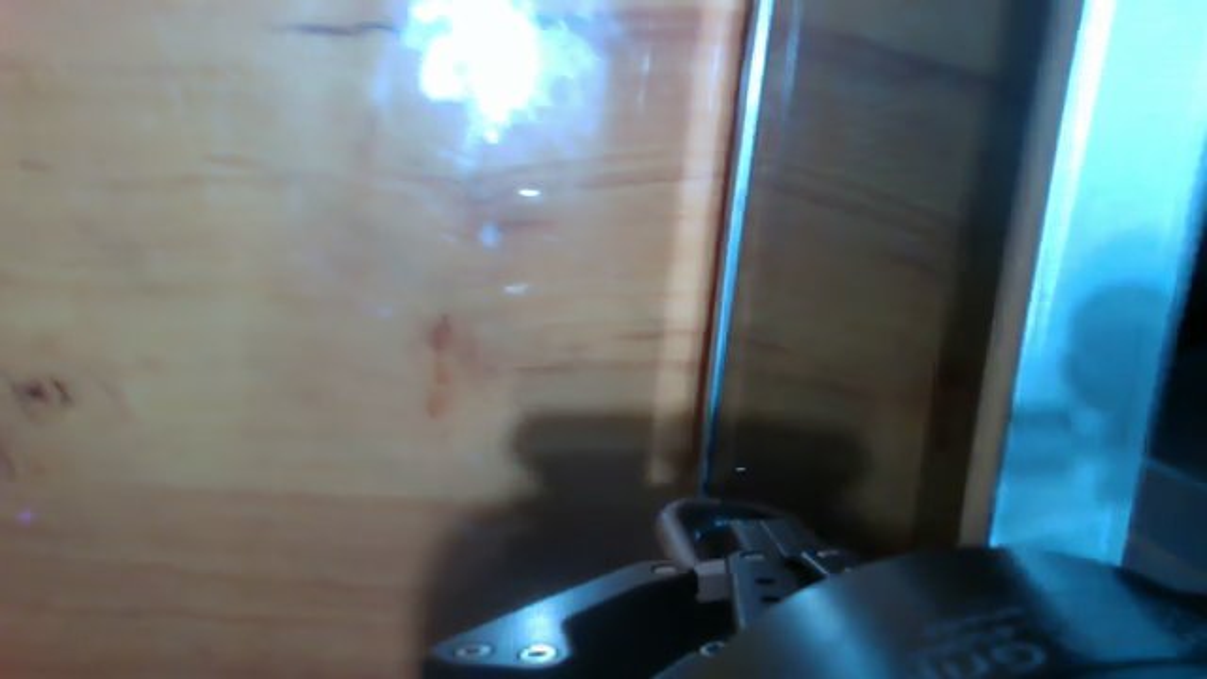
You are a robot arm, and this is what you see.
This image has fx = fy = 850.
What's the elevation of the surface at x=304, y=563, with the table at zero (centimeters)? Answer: 0.0
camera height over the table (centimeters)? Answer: 41.1
